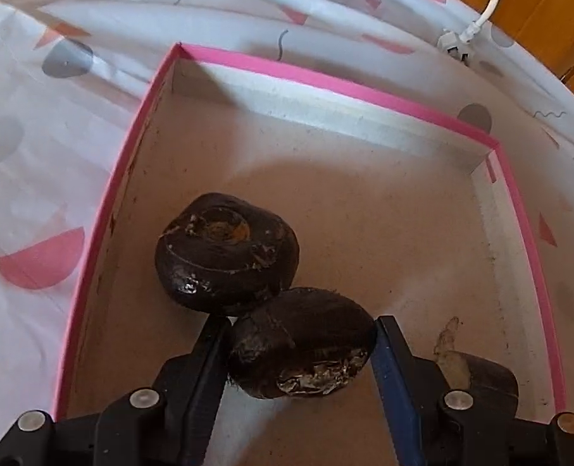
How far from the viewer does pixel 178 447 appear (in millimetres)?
63

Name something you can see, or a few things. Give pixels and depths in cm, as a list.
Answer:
- dark cut chunk (482, 377): 11.6 cm
- pink-rimmed tray (126, 174): 12.5 cm
- dark brown round fruit (302, 341): 9.6 cm

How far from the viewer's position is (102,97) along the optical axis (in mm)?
168

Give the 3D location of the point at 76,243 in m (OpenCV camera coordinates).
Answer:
(-0.081, 0.004, 0.133)

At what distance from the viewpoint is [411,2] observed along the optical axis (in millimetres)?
326

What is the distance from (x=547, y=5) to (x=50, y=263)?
47.1 cm

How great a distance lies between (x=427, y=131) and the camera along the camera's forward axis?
198 mm

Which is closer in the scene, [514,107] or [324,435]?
[324,435]

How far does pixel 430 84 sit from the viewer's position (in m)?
0.229

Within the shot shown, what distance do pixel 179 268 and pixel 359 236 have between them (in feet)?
0.286

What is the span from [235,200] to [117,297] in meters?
0.054

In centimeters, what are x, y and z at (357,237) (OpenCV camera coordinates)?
(3.1, 0.2, 16.9)

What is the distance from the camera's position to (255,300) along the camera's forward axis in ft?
0.368

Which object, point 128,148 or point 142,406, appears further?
point 128,148

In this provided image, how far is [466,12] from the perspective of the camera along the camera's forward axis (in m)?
0.321

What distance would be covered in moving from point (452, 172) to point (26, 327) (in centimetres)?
22.5

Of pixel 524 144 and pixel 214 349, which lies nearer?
pixel 214 349

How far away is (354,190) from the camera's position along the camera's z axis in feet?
0.595
